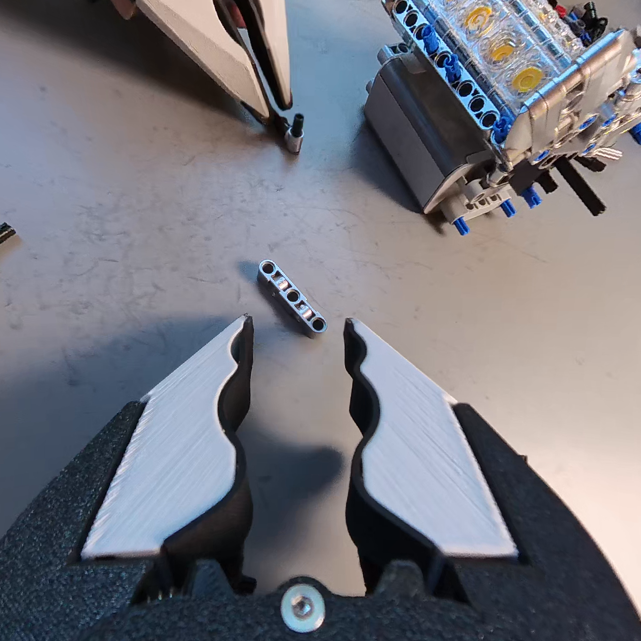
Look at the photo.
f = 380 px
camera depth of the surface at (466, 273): 19.8 centimetres
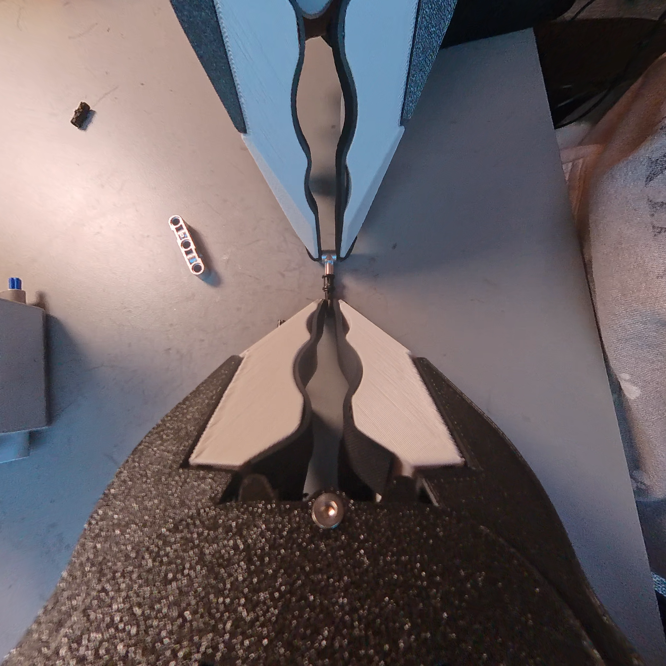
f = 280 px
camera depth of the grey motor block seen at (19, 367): 13.5 centimetres
